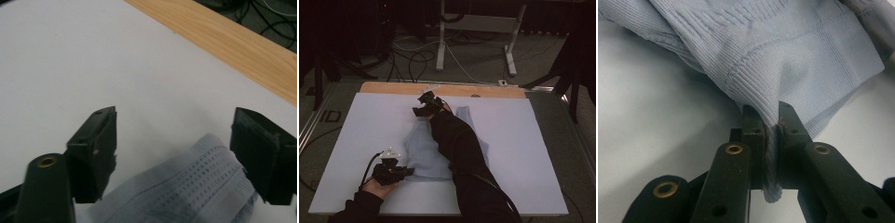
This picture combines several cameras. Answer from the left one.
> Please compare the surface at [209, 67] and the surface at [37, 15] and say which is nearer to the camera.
the surface at [209, 67]
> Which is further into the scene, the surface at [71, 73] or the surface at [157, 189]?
The surface at [71, 73] is further.
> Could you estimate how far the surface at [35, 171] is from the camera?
6.2 cm or so.
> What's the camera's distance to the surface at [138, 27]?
24.5 cm from the camera.
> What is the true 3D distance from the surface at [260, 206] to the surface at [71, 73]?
It's about 19.9 cm.
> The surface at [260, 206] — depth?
Depth: 13.1 cm.
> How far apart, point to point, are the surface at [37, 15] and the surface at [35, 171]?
Around 26.7 cm, point to point.
